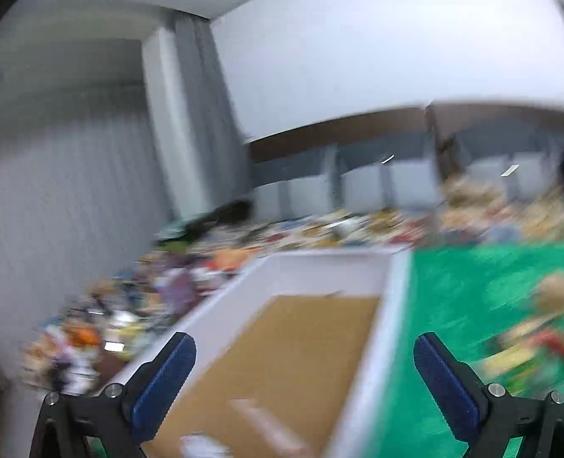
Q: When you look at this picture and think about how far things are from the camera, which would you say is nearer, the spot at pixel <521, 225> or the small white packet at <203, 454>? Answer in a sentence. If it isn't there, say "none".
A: Checking the spot at pixel <521, 225> against the small white packet at <203, 454>, the one with less depth is the small white packet at <203, 454>.
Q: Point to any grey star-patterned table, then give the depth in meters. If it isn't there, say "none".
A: none
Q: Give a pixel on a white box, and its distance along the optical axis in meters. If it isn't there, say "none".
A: <384, 332>, 0.25m
